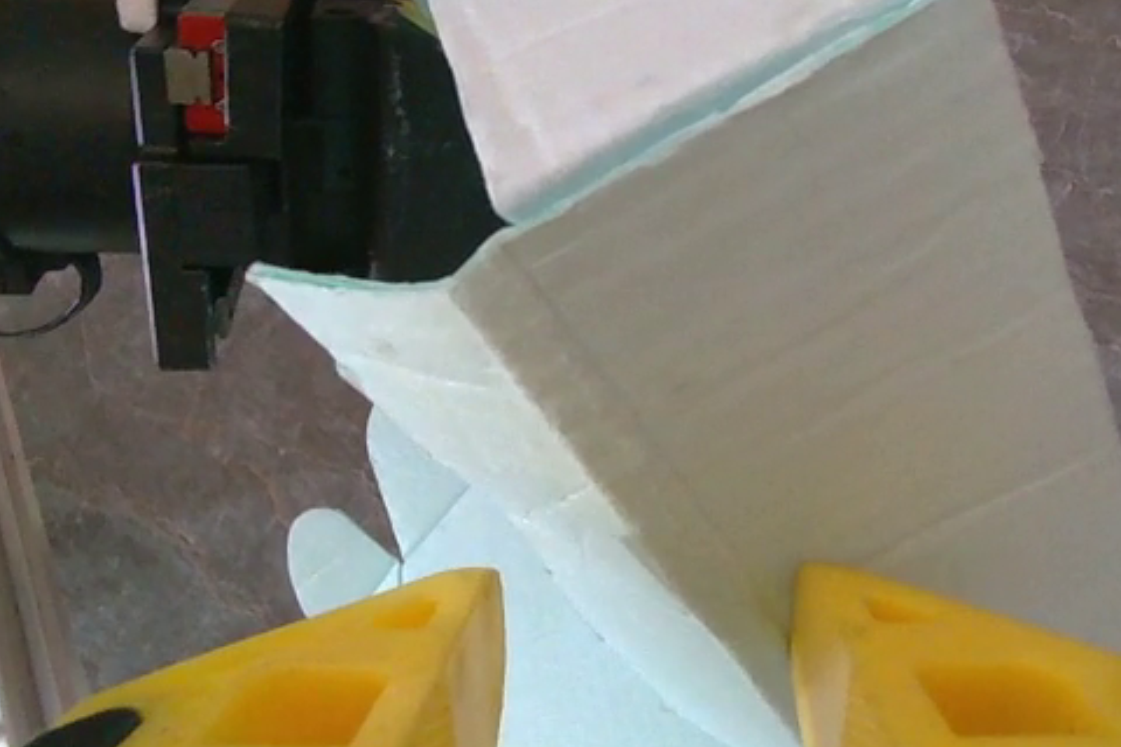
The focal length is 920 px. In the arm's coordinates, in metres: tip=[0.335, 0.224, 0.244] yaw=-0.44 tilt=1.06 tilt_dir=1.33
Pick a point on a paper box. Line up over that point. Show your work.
Paper box: at (767, 332)
Going straight down, the gripper lands at: (648, 608)
Error right in the picture ≈ 0.020 m
Error up in the picture ≈ 0.016 m
Picture right, in the arm's axes = (cos(yaw), sin(yaw)) = (cos(-0.44), sin(-0.44)) = (0.905, -0.426)
Picture up, in the arm's axes = (-sin(yaw), cos(yaw)) = (0.426, 0.905)
Move = error right × picture right + error up × picture up = 0.020 × (0.905, -0.426) + 0.016 × (0.426, 0.905) = (0.025, 0.006) m
Goal = tip + move = (0.335, 0.224) + (0.025, 0.006) = (0.360, 0.230) m
Length of the move = √(0.025² + 0.006²) = 0.026 m
Lined up already (within 0.02 m)? 0.026 ≥ 0.02, so no
